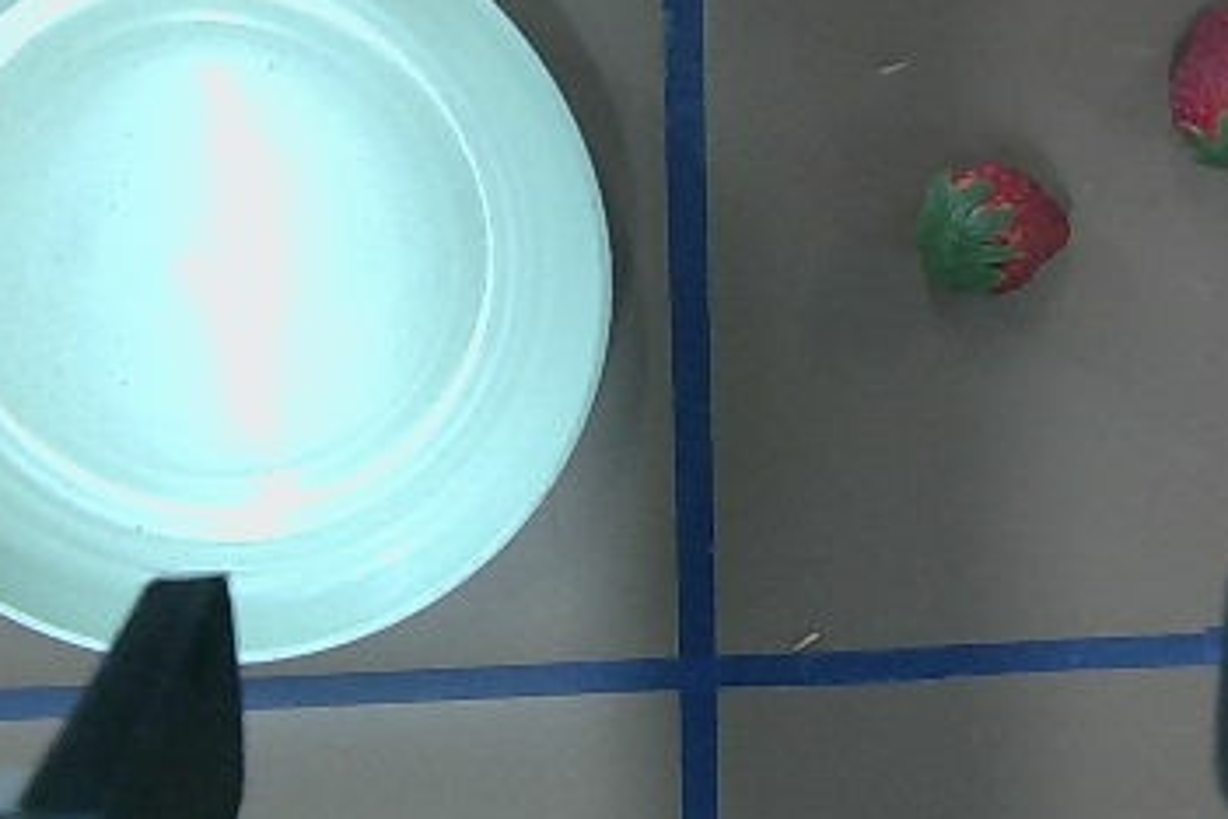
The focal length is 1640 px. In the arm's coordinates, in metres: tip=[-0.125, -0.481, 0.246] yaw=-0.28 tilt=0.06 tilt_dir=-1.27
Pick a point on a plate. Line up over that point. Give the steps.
Plate: pixel (187, 253)
Spot straight below the gripper: (646, 114)
Gap right in the picture ≈ -0.113 m
Gap up in the picture ≈ -0.030 m
Picture right, in the arm's axes = (cos(yaw), sin(yaw)) = (cos(-0.28), sin(-0.28)) = (0.961, -0.276)
Picture up, in the arm's axes = (-sin(yaw), cos(yaw)) = (0.276, 0.961)
Move = gap right * picture right + gap up * picture up = -0.113 * (0.961, -0.276) + (-0.030) * (0.276, 0.961) = (-0.117, 0.002) m
New position = tip + move = (-0.125, -0.481) + (-0.117, 0.002) = (-0.242, -0.479) m
Distance to move = sqrt((-0.117)^2 + 0.002^2) = 0.117 m
Lined up before the move (within 0.02 m)? 0.117 >= 0.02, so no
